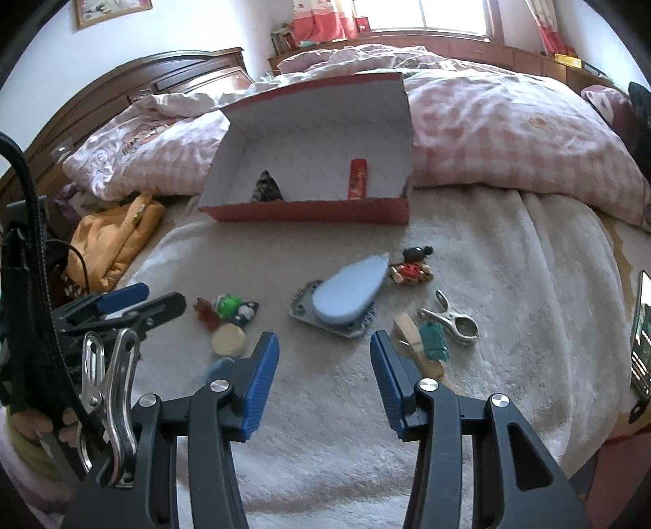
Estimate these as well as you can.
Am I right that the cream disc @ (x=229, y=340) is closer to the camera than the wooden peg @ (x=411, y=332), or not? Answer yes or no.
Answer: No
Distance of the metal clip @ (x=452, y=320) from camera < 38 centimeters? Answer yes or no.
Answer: Yes
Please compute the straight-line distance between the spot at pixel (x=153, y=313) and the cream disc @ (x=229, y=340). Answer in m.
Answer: 0.071
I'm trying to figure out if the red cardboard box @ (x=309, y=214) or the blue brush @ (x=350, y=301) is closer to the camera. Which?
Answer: blue brush
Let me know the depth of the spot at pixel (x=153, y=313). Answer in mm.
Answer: 140
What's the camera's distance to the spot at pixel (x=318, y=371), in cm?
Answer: 17.2
